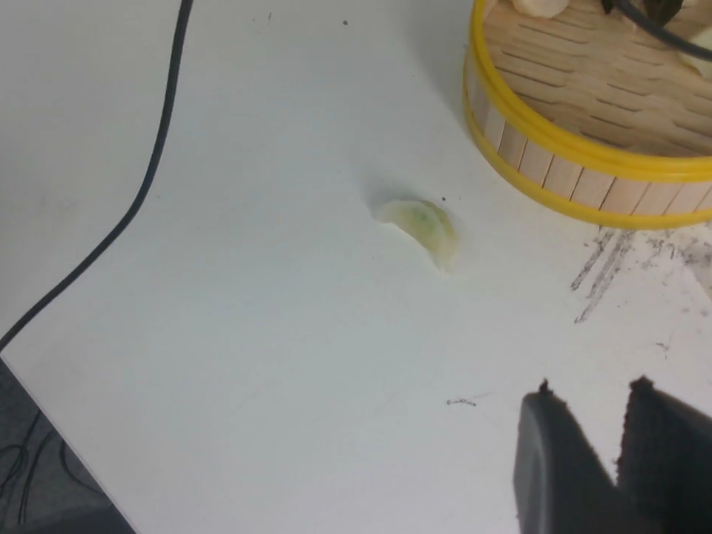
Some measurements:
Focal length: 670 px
[request] Give an estimate of the distance between point column 343, row 102 and point column 492, row 167. [cm]
[reply] I get 12.3 centimetres.
[request] Give an estimate of the distance between point column 104, row 449 and point column 63, row 351. [cm]
[reply] I get 7.5 centimetres.
[request] Give an estimate of the distance between point column 628, row 84 and point column 73, row 50. [cm]
[reply] I get 43.4 centimetres.
[request] Depth-wise, point column 567, row 413 or point column 492, row 167: which comes first?
[reply] The closer one is point column 567, row 413.
[request] Check whether the distance from the camera to point column 343, row 102 exceeds 94 centimetres.
[reply] nope
